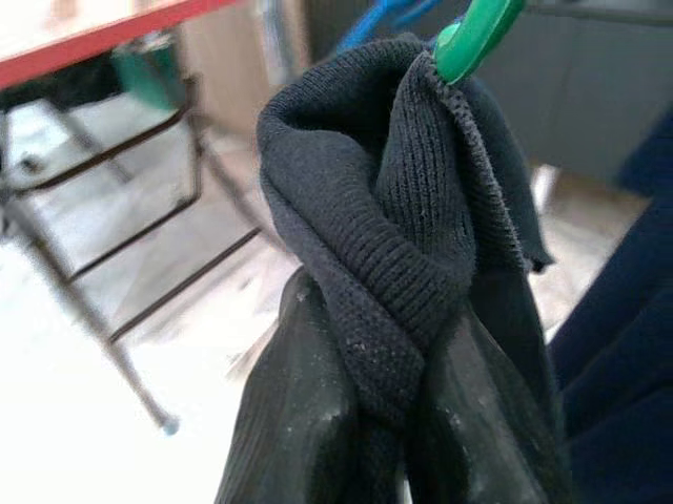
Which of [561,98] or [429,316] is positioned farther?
[561,98]

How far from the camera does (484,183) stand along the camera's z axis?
2.98 inches

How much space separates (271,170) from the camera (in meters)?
0.084

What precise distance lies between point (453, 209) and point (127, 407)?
3.036ft

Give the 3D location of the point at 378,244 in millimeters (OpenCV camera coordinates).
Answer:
(5, -1, 63)

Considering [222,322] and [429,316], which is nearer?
[429,316]

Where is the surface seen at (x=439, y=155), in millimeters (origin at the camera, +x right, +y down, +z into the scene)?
(16, -16, 71)

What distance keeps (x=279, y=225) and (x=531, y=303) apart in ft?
0.190

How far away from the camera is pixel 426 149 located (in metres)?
0.071

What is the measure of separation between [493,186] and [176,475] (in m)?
0.841

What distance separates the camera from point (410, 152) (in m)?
0.071

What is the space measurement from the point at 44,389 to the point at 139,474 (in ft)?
0.989

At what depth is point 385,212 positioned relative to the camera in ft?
0.229

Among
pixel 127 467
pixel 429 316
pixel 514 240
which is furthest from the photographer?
pixel 127 467

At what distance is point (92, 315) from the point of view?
2.619 ft

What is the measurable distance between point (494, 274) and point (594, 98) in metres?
0.930

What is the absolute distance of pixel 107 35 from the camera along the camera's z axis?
17.29 inches

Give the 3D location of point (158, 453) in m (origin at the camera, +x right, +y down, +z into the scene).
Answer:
(-0.334, 0.367, 0.766)

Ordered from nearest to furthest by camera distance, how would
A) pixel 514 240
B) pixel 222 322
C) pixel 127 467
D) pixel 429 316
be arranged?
pixel 429 316 → pixel 514 240 → pixel 127 467 → pixel 222 322

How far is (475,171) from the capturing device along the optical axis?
0.075 meters

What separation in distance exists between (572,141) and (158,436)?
1018 millimetres

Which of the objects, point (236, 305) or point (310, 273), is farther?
point (236, 305)

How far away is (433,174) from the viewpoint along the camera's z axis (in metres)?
0.070
